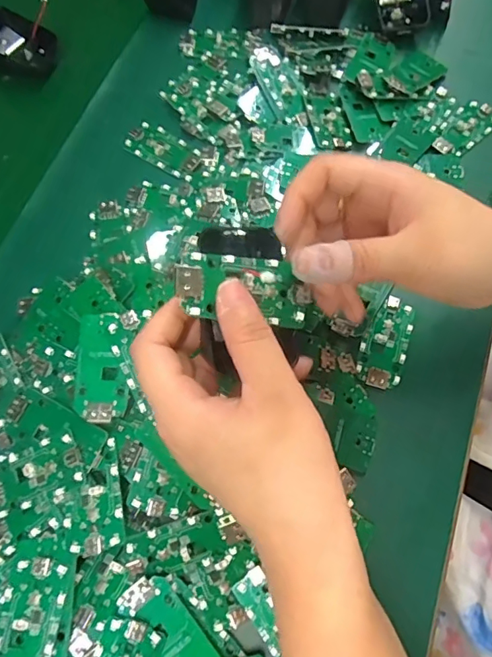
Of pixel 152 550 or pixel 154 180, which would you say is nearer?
pixel 152 550

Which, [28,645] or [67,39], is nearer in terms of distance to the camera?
[28,645]

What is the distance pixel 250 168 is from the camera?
36.4 cm

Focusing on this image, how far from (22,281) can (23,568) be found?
0.599 ft

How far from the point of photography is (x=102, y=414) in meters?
0.27

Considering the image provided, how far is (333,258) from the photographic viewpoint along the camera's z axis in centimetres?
21.8

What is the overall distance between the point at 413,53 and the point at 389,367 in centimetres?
27.9

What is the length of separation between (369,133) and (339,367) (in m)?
0.19

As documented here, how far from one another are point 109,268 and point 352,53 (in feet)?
0.92

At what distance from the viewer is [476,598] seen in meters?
0.30

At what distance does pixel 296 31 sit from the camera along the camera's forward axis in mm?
399

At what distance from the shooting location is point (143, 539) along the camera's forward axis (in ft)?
0.87

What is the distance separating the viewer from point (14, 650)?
25.0 centimetres

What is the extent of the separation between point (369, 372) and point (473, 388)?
0.08 metres

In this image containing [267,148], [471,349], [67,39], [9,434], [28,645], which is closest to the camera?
[28,645]

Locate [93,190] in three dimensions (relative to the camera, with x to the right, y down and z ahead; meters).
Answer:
(-0.117, -0.106, 0.370)

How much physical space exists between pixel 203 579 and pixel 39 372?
153 mm

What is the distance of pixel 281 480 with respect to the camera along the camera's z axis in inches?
6.87

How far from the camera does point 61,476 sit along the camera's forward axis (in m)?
0.27

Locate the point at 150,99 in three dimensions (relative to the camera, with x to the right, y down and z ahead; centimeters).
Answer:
(-7.8, -18.8, 39.3)

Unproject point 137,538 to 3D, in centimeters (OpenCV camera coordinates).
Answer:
(-5.8, 11.2, 26.4)

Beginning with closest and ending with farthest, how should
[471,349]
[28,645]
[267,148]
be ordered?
[28,645] < [471,349] < [267,148]

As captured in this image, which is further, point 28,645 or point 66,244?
point 66,244
